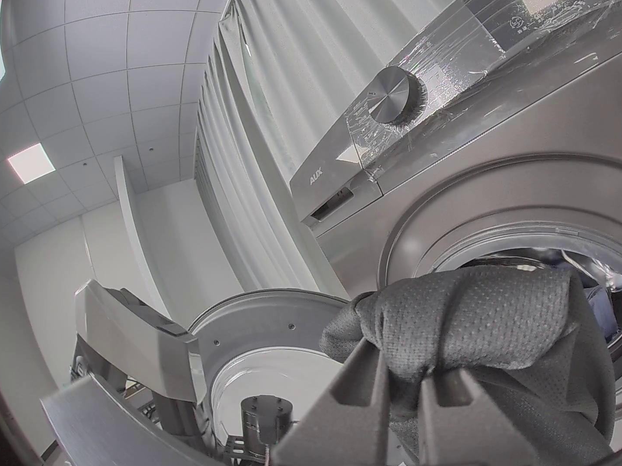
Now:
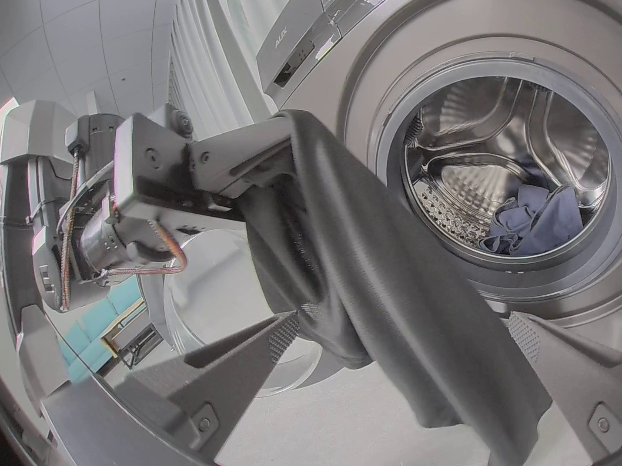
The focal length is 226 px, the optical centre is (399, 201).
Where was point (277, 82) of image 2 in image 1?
[315, 216]
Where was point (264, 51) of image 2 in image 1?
[298, 181]
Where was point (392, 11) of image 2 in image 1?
[433, 180]
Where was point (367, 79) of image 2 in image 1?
[408, 233]
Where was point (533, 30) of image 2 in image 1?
[573, 203]
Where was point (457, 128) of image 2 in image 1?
hidden
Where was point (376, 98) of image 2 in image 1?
[418, 250]
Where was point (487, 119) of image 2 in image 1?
hidden
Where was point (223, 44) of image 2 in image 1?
[247, 132]
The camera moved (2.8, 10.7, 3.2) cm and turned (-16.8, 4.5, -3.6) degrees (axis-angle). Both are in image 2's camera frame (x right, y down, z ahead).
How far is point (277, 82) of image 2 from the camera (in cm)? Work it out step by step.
In image 1: (315, 216)
Lens distortion: too large to triangulate
Depth ≈ 32.6 cm
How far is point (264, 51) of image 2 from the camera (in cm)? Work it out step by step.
In image 1: (298, 181)
Lens distortion: too large to triangulate
Depth ≈ 31.5 cm
